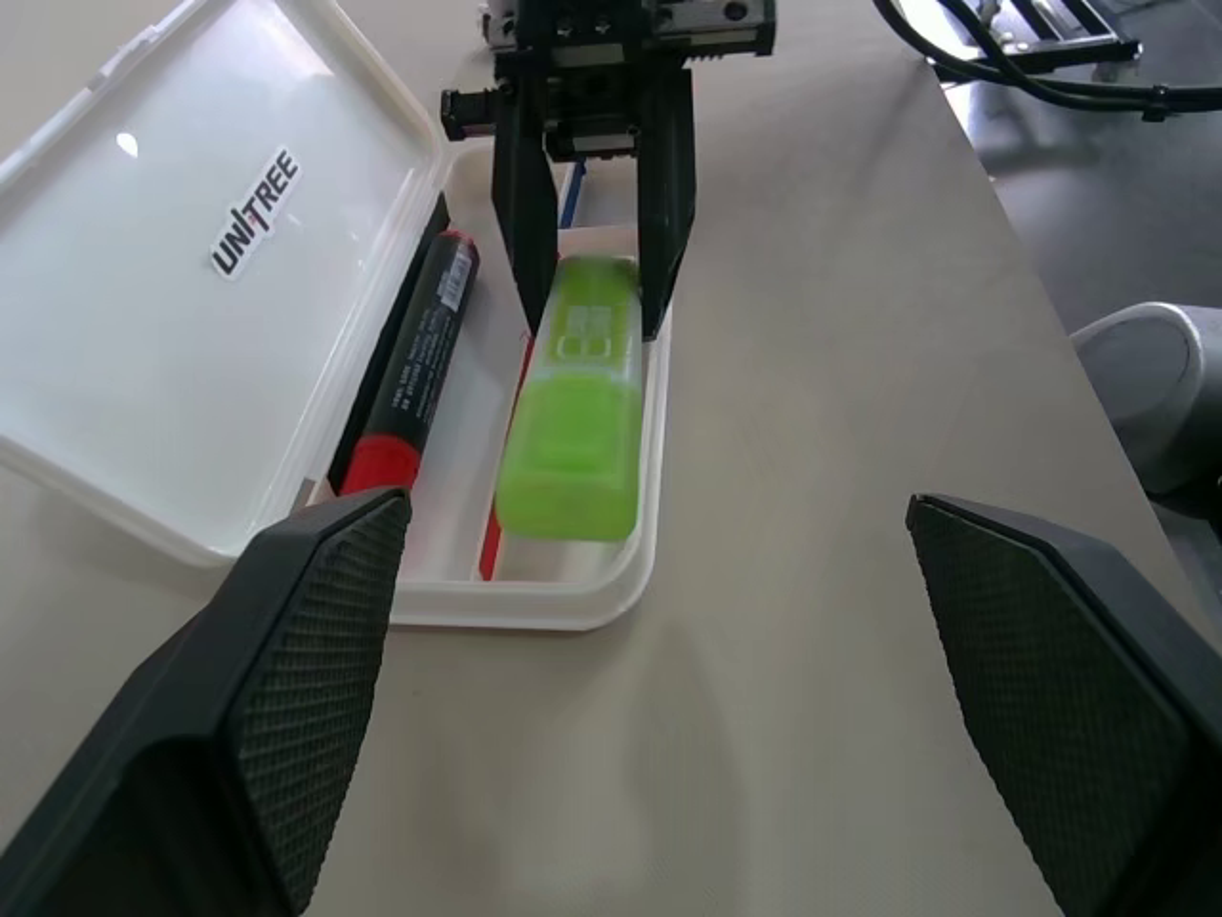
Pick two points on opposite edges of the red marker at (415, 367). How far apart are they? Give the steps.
Actual size ≈ 1.6 cm
Opposite edges: (390, 359), (444, 378)
Apparent size = √((444 − 390)² + (378 − 359)²) = 57 px
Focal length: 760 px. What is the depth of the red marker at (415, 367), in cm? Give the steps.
Depth = focal length × actual size ÷ apparent size = 760 × 1.6 ÷ 57 = 21.3 cm
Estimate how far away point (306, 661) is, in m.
0.069
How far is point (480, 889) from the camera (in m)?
0.149
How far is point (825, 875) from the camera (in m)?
0.142
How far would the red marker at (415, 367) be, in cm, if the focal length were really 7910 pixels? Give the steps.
Depth = focal length × actual size ÷ apparent size = 7910 × 1.6 ÷ 57 = 222.0 cm
